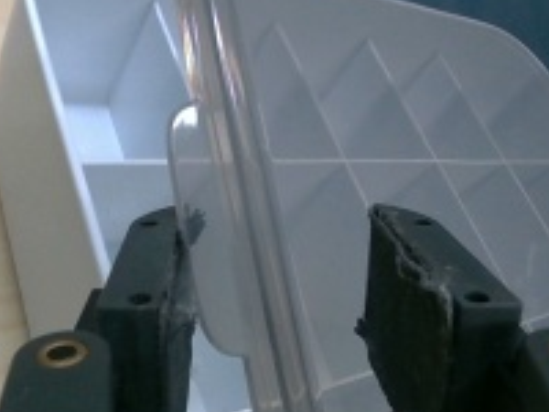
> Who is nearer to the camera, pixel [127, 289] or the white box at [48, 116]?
pixel [127, 289]
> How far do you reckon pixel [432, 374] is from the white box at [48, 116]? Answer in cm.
11.6cm
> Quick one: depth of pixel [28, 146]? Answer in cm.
17.0cm
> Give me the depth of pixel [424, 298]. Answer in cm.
8.0cm
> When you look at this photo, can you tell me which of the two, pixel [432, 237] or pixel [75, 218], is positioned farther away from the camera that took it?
pixel [75, 218]
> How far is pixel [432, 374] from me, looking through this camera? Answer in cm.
7.9cm
